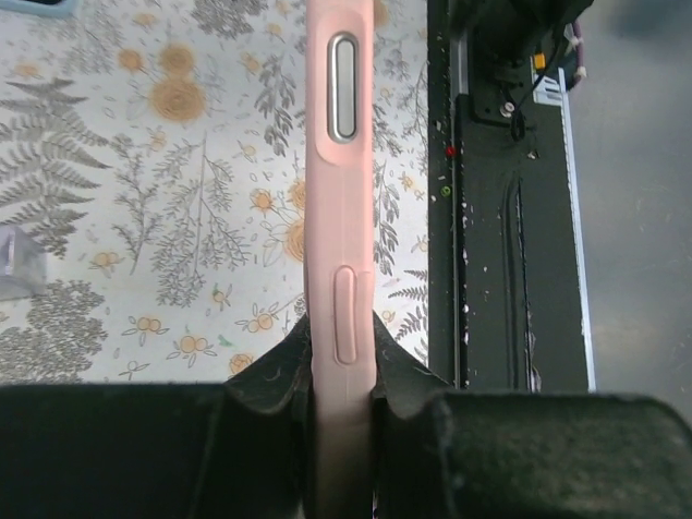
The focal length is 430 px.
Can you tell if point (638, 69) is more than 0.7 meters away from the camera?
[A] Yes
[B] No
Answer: B
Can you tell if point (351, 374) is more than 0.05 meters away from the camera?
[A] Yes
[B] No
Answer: A
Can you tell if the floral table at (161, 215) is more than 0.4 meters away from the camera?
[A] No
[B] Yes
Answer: A
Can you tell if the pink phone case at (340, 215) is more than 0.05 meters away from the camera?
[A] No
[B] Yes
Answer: B
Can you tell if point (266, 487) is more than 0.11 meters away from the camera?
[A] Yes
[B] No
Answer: B
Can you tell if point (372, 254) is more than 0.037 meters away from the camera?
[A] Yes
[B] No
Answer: A
